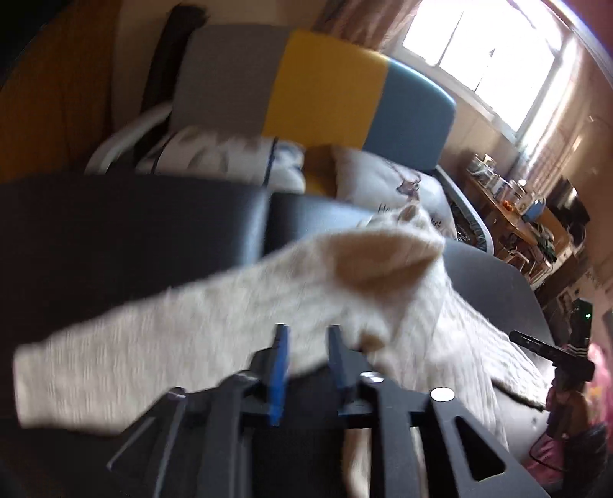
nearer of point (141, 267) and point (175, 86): Point (141, 267).
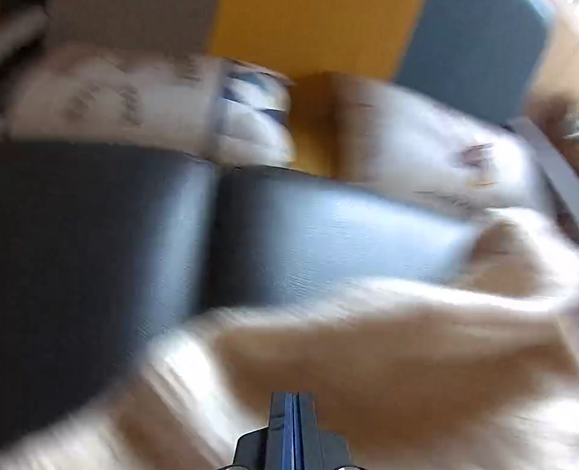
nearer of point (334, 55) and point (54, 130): Point (54, 130).
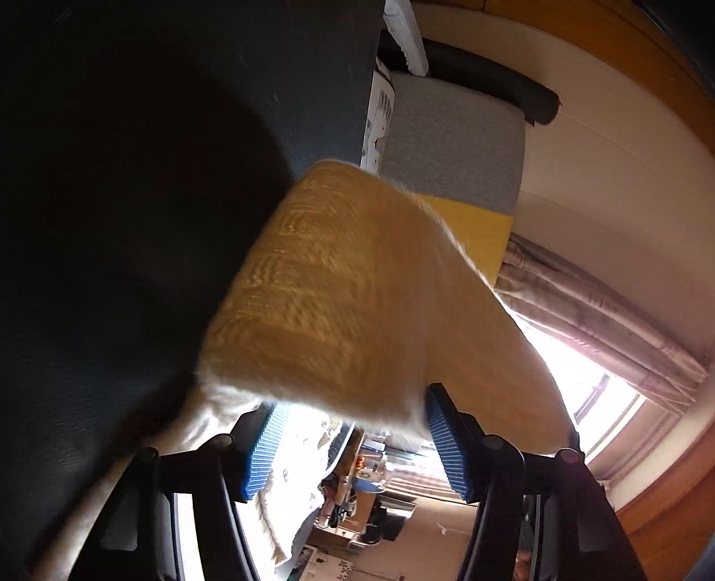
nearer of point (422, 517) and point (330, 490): Point (330, 490).
